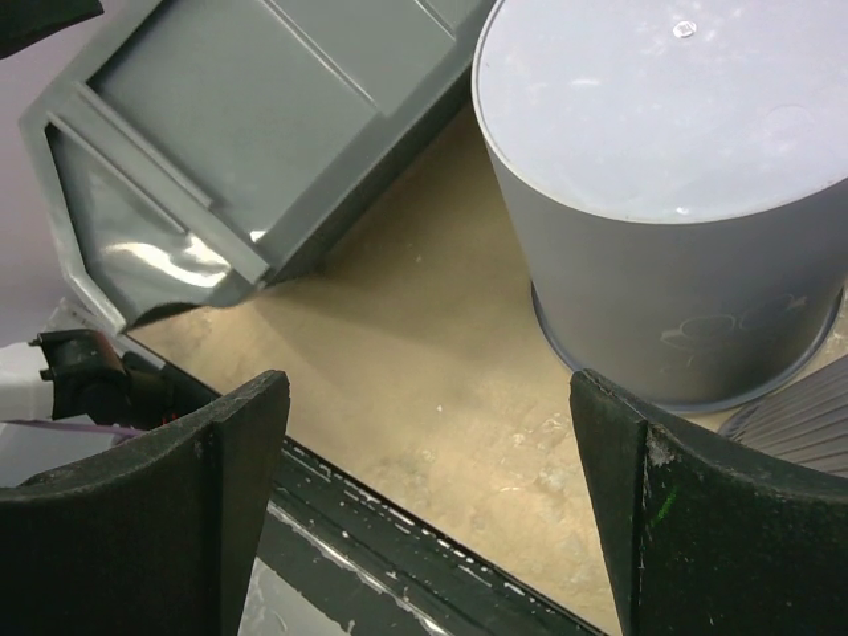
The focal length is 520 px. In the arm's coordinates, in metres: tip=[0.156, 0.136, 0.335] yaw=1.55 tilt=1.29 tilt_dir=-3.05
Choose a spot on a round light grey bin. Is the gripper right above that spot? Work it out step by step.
Round light grey bin: at (667, 139)
Where the gripper would land: (584, 475)
Offset right in the picture ≈ 0.080 m
Offset up in the picture ≈ 0.105 m
Picture right, in the arm's axes = (cos(yaw), sin(yaw)) = (cos(1.55), sin(1.55)) = (0.021, 1.000)
Picture up, in the arm's axes = (-sin(yaw), cos(yaw)) = (-1.000, 0.021)
Move = offset right × picture right + offset up × picture up = 0.080 × (0.021, 1.000) + 0.105 × (-1.000, 0.021) = (-0.103, 0.082) m
Target = tip + move = (0.156, 0.136) + (-0.103, 0.082) = (0.053, 0.218) m
Distance to move = √((-0.103)² + 0.082²) = 0.132 m
Lined up (within 0.02 m)? 0.132 ≥ 0.02, so no
